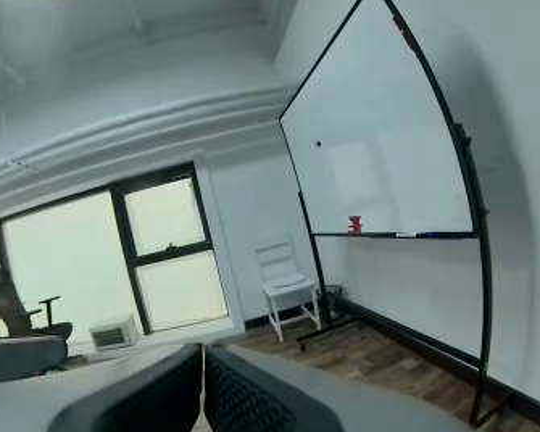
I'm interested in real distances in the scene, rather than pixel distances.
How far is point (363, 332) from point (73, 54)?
13.0ft
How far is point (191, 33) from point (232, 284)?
8.9ft
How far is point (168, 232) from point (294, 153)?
5.0ft
